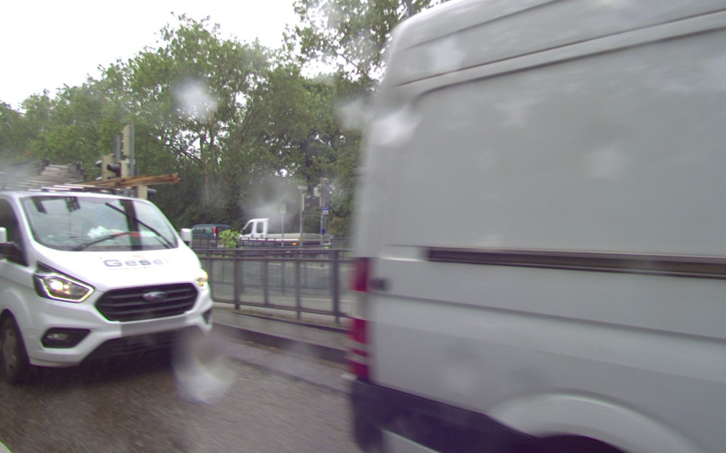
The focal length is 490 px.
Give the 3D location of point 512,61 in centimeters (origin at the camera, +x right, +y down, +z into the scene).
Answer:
(60, -65, 196)

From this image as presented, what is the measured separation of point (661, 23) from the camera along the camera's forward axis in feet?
5.34

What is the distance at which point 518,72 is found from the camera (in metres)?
1.96

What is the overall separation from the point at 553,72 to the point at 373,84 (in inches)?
33.3

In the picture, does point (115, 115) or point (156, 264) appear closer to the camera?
point (156, 264)

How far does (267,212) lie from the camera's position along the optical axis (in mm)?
44601

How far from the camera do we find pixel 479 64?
202 cm

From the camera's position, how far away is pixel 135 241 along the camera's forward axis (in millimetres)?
5043

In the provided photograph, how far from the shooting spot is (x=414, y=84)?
2190 millimetres

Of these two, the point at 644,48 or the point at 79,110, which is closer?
the point at 644,48

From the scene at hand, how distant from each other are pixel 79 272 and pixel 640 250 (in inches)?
179

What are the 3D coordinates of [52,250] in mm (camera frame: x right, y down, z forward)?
(-2972, 223, 4584)

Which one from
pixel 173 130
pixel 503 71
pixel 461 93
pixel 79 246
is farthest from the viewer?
pixel 173 130

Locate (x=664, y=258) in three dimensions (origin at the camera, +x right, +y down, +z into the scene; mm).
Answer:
(949, 97, 1556)

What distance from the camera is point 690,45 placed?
1597mm

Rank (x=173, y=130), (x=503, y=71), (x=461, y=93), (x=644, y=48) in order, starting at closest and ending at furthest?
(x=644, y=48)
(x=503, y=71)
(x=461, y=93)
(x=173, y=130)

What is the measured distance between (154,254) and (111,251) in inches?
16.4

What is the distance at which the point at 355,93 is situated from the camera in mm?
2372

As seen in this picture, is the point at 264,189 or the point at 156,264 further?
the point at 264,189

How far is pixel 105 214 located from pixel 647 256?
6412 millimetres

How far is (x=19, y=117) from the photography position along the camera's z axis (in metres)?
63.0

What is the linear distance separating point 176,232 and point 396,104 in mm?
4575

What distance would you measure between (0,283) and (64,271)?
956 mm
